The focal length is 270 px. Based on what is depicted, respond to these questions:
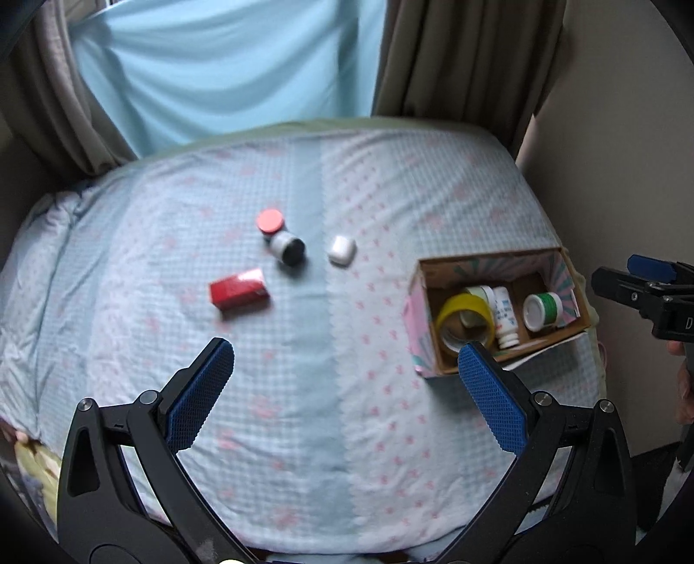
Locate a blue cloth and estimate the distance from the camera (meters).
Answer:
(226,70), 0.700 meters

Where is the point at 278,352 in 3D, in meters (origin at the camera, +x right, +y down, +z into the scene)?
(-0.116, 0.147, 0.420)

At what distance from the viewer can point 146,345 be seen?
40.6 centimetres

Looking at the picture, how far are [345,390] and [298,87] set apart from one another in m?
0.979

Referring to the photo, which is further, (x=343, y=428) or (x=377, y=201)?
(x=377, y=201)

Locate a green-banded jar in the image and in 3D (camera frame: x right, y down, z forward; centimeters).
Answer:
(542,309), at (33.9, 7.7, 37.0)

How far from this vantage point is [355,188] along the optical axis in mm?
591

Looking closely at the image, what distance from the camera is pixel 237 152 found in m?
0.658

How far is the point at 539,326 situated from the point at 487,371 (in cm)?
41.8

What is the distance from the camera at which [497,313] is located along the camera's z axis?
396 mm

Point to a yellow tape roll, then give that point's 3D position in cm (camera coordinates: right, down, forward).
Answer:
(460, 308), at (16.2, 6.3, 35.9)

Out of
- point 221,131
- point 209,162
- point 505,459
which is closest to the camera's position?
point 505,459

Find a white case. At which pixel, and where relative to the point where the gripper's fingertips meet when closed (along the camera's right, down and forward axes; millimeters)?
[342,250], offset (-11, -61, 366)

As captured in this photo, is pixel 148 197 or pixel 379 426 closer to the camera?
pixel 379 426

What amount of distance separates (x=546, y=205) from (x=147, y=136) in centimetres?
163.1

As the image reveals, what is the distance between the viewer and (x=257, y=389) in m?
0.387

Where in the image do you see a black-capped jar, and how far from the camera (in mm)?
(289, 248), 468 mm

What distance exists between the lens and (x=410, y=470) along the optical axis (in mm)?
316

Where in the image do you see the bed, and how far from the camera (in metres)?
[304, 412], 0.370 metres

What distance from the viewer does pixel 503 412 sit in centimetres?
6.8

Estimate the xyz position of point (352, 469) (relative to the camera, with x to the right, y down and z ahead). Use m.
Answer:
(0.007, 0.312, 0.321)

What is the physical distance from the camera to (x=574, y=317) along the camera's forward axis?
1.164 feet

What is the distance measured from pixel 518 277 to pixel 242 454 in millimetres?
608
